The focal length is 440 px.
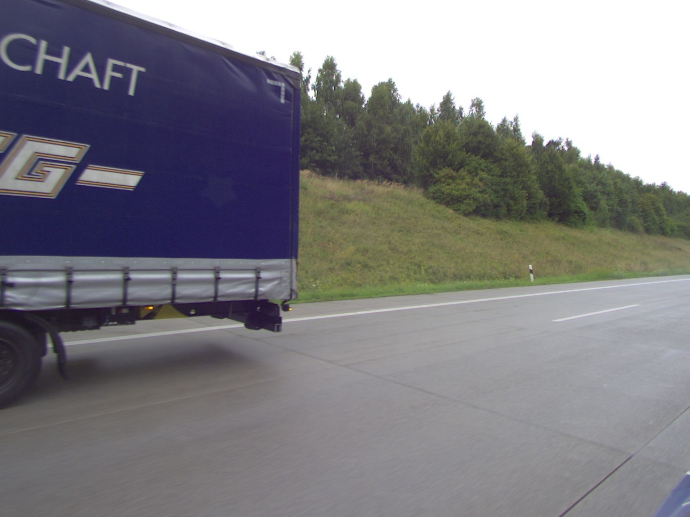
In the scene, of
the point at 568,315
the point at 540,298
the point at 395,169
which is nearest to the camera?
the point at 568,315

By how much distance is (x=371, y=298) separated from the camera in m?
15.0

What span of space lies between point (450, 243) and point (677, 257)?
4884 centimetres

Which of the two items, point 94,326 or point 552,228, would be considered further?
point 552,228

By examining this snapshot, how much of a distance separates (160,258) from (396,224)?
84.9 ft

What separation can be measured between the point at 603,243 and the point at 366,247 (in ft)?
126

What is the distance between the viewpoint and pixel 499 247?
33680mm

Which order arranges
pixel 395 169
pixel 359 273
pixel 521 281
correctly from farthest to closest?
pixel 395 169
pixel 521 281
pixel 359 273

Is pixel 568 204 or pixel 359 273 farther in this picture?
pixel 568 204

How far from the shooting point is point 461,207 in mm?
40712

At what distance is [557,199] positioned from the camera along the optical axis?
53.2 meters

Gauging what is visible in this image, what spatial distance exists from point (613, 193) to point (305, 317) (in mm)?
74197

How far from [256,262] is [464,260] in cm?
2367

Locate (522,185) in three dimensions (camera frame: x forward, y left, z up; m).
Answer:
(45.48, -18.21, 7.16)

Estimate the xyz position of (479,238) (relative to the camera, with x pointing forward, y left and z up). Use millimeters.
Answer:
(33818, -10289, 1481)

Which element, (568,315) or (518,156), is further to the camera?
(518,156)

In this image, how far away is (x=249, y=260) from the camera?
5.77 metres

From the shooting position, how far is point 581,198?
56445mm

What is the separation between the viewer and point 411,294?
16.3 meters

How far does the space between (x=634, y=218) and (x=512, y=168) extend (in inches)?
1663

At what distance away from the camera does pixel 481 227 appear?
36.5 meters

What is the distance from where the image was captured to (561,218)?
54037 mm

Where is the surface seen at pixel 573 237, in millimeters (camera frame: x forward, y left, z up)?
(46856, -24122, 2101)
